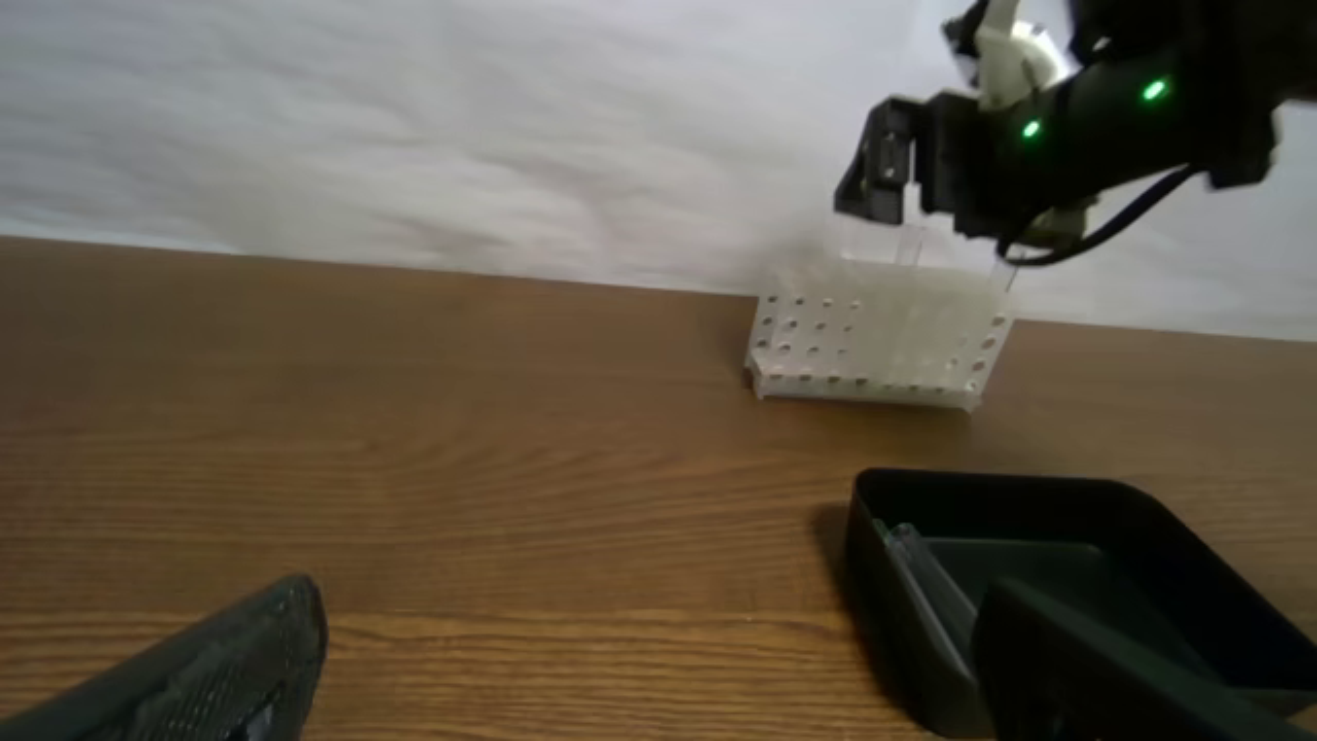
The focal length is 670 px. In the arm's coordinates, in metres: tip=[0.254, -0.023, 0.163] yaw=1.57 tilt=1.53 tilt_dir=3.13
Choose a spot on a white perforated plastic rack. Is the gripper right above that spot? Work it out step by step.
White perforated plastic rack: at (875, 330)
Going straight down, the gripper lands: below the picture
Offset right in the picture ≈ 0.170 m
Offset up in the picture ≈ 0.369 m
Picture right, in the arm's axes = (cos(yaw), sin(yaw)) = (cos(1.57), sin(1.57)) = (0.001, 1.000)
Picture up, in the arm's axes = (-sin(yaw), cos(yaw)) = (-1.000, 0.001)
Move = offset right * picture right + offset up * picture up = 0.170 * (0.001, 1.000) + 0.369 * (-1.000, 0.001) = (-0.369, 0.170) m
Target = tip + move = (0.254, -0.023) + (-0.369, 0.170) = (-0.115, 0.147) m
Length of the move = sqrt((-0.369)^2 + 0.170^2) = 0.406 m
Lined up (within 0.02 m)? 0.406 >= 0.02, so no
